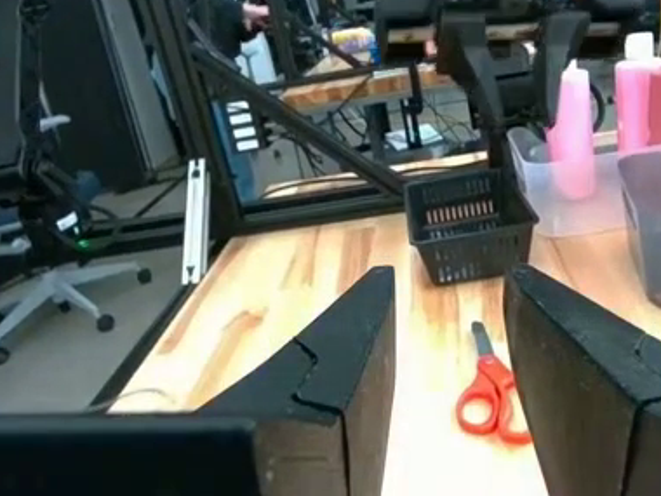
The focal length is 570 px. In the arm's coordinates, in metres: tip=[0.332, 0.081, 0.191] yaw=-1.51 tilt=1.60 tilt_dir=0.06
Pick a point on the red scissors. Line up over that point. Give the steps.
Red scissors: pixel (491, 387)
Going straight down, the gripper lands: below the image
Gap right in the image: about 0.005 m
Gap up in the image: about 0.224 m
Image right, in the arm's axes = (cos(yaw), sin(yaw)) = (cos(-1.51), sin(-1.51)) = (0.061, -0.998)
Image up, in the arm's axes = (-sin(yaw), cos(yaw)) = (0.998, 0.061)
Move = gap right * image right + gap up * image up = 0.005 * (0.061, -0.998) + 0.224 * (0.998, 0.061) = (0.224, 0.009) m
New position = tip + move = (0.332, 0.081) + (0.224, 0.009) = (0.556, 0.090) m
Length of the move = sqrt(0.224^2 + 0.009^2) = 0.224 m
Lined up before the move (within 0.02 m)? 0.224 >= 0.02, so no
